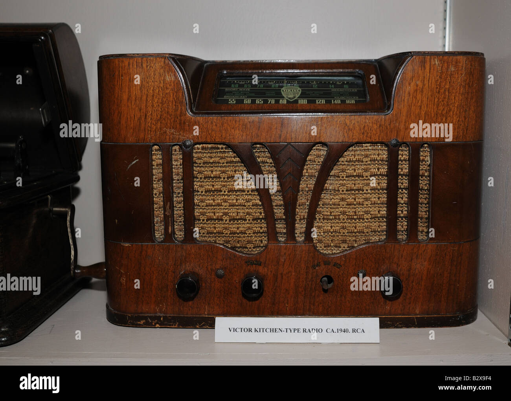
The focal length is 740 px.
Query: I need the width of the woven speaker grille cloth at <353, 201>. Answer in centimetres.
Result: roughly 7.9 centimetres
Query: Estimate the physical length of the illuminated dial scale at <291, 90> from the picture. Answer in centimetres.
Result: roughly 18.3 centimetres
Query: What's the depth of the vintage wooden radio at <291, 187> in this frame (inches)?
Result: roughly 34.1 inches
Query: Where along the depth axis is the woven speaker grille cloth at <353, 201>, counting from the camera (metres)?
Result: roughly 0.870 metres
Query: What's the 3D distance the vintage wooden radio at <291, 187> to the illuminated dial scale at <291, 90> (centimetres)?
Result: roughly 12.7 centimetres
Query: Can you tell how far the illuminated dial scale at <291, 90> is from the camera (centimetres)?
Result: roughly 90.7 centimetres
